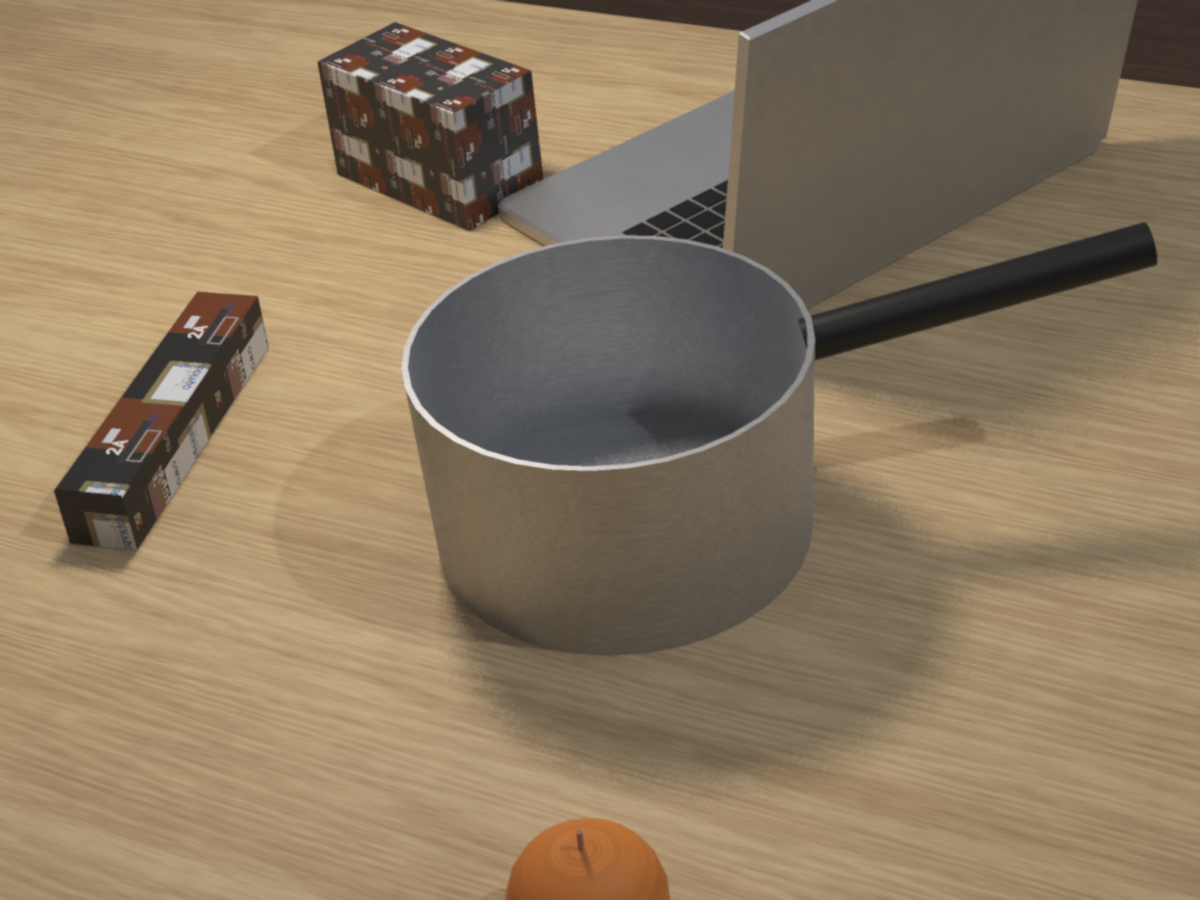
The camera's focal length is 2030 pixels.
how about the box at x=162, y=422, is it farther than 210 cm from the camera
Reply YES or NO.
NO.
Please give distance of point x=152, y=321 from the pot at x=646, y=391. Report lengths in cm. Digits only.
33.2
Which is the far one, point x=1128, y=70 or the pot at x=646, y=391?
point x=1128, y=70
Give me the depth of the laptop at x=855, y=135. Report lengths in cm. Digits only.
113.1
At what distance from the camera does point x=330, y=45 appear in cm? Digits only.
154.0
